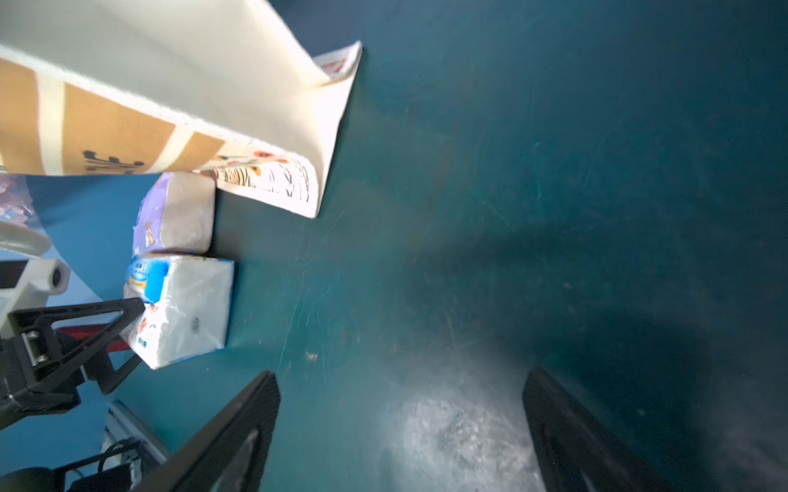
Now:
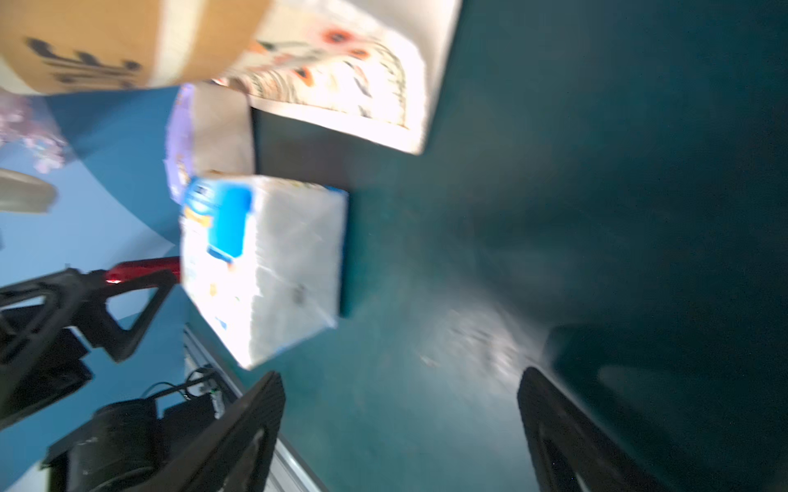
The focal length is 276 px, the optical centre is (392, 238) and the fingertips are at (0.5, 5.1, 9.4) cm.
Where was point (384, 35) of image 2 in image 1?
[289, 155]
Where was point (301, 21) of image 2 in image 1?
[241, 147]
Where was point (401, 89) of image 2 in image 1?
[306, 181]
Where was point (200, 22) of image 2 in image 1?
[182, 148]
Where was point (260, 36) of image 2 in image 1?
[219, 153]
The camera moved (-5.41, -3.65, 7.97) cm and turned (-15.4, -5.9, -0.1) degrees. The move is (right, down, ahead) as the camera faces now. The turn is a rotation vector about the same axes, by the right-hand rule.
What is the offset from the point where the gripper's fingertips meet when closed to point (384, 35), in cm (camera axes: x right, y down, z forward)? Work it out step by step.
Match in image 1: (289, 155)
Lens distortion: small
Without the rotation = (289, 155) rotated by (15.4, 5.9, 0.1) degrees = (310, 69)
Shift in x = 310 - 384 = -74 px
Pixels from centre = 310 - 392 = -82 px
Depth = (focal length × move right - pixels from centre × move ahead) / shift = (276 × (-5.41) - (-82) × 7.97) / (-74) = (-1493.16 - (-653.54)) / (-74) = -839.62 / (-74) = 11.3 cm
Right of the camera ≈ -0.3 cm
Down from the camera ≈ -7.8 cm
From the fingertips = (right, down, depth) - fingertips = (-0.3, -7.8, 11.3) - (0.5, 5.1, 9.4) = (-0.8, -12.9, 1.9) cm
Between the fingers? no
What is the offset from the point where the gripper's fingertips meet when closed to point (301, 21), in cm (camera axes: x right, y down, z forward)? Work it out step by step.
Match in image 1: (241, 147)
Lens distortion: small
Without the rotation = (241, 147) rotated by (15.4, 5.9, 0.1) degrees = (259, 62)
Shift in x = 259 - 301 = -42 px
Pixels from centre = 259 - 392 = -133 px
Depth = (focal length × move right - pixels from centre × move ahead) / shift = (276 × (-5.41) - (-133) × 7.97) / (-42) = (-1493.16 - (-1060.01)) / (-42) = -433.15 / (-42) = 10.3 cm
Right of the camera ≈ -3.3 cm
Down from the camera ≈ -7.6 cm
From the fingertips = (right, down, depth) - fingertips = (-3.3, -7.6, 10.3) - (0.5, 5.1, 9.4) = (-3.8, -12.7, 0.9) cm
Between the fingers? no
